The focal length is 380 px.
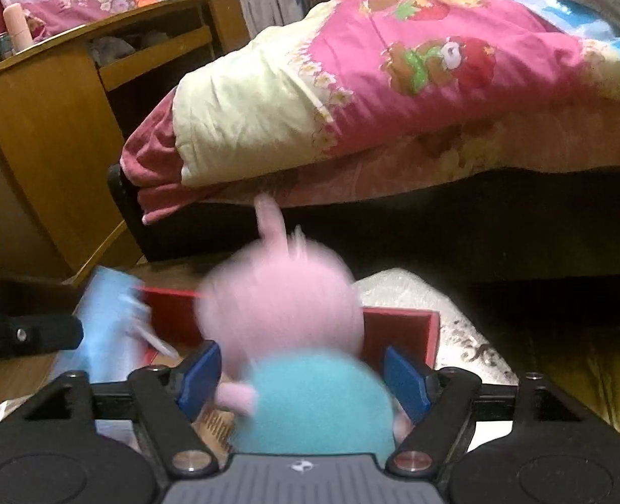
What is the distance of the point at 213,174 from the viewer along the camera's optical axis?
389 millimetres

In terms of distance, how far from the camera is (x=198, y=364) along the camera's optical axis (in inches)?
4.31

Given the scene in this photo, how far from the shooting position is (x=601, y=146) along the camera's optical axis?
298mm

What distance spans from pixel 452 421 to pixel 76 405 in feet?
0.264

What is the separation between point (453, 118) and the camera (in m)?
0.310

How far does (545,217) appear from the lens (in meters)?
0.368

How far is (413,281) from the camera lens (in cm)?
35.5

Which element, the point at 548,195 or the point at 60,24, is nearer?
the point at 548,195

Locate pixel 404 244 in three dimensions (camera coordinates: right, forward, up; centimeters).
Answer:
(11.0, 43.0, 0.9)

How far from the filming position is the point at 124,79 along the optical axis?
843mm

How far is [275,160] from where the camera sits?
1.189ft

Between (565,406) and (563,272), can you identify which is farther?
(563,272)

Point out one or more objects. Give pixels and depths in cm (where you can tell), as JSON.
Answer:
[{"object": "red box", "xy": [405, 330], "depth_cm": 23.4}, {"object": "teal shirt", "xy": [318, 406]}, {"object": "wooden cabinet", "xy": [45, 123], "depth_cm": 62.8}, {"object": "mask", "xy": [106, 324]}]

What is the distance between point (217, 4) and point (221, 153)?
1.250m

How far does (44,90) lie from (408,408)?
2.897 feet

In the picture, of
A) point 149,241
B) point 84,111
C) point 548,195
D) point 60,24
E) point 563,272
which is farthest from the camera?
point 60,24

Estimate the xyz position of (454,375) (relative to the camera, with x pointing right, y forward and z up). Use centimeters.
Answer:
(3.9, 9.3, -3.3)

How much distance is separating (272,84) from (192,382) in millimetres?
321
